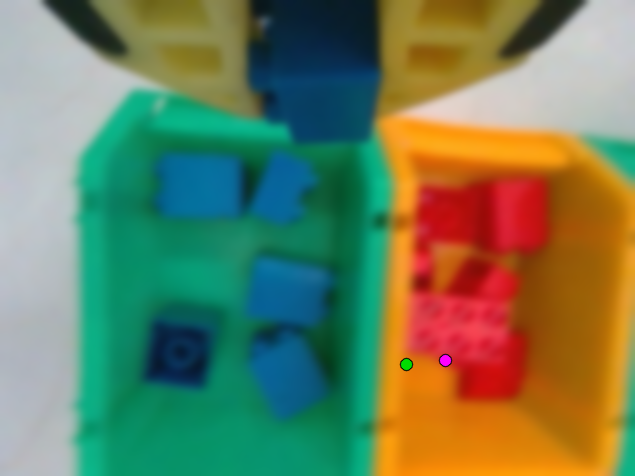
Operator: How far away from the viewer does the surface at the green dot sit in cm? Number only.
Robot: 24.5
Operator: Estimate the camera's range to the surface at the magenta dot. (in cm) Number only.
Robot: 20.1
